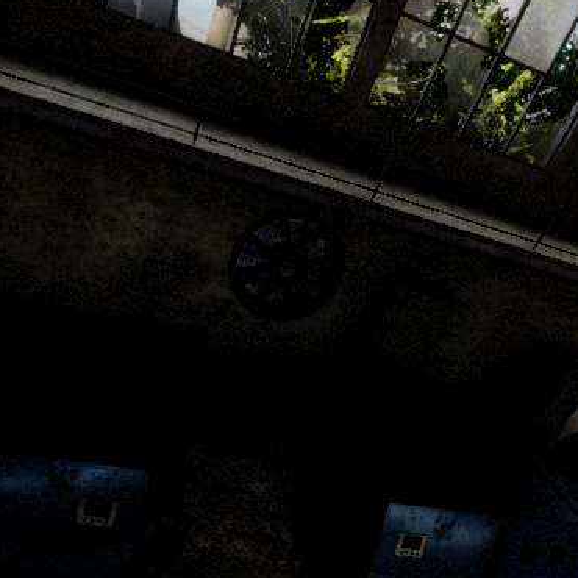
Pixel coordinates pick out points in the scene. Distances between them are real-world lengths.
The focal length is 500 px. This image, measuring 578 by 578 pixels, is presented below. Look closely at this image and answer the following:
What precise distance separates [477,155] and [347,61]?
6443mm

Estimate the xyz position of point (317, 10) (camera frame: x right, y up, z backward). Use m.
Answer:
(0.57, 6.28, -12.63)

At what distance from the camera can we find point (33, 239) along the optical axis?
832 centimetres

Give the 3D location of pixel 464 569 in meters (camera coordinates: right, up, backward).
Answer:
(1.94, -3.14, -5.37)

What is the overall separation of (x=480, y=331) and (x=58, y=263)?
8.63 meters

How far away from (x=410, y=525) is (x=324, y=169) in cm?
500

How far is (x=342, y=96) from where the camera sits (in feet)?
28.0

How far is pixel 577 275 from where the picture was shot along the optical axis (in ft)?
25.9

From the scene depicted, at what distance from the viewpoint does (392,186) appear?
28.2ft

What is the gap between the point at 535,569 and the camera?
219 inches

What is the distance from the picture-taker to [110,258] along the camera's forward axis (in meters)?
8.74

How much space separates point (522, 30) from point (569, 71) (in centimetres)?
219

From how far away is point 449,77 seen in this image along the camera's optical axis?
59.6 ft

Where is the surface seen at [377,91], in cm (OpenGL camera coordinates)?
(243, 553, -1566)

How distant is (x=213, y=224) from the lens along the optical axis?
8.88m

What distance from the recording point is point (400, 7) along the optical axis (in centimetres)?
813

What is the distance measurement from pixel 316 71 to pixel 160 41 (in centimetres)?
738
